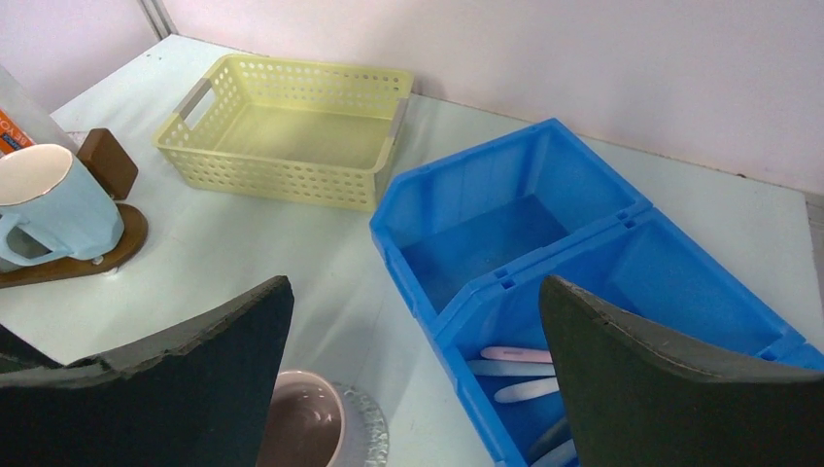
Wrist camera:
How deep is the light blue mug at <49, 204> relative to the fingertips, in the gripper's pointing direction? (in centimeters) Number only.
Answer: 18.8
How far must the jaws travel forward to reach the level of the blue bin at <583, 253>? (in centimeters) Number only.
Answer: 13.6
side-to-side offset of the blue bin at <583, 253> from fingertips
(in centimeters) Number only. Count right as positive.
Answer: 14.6
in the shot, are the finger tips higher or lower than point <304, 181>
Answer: lower
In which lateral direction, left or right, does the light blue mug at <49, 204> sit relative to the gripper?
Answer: left
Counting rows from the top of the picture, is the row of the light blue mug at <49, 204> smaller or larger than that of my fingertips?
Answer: smaller
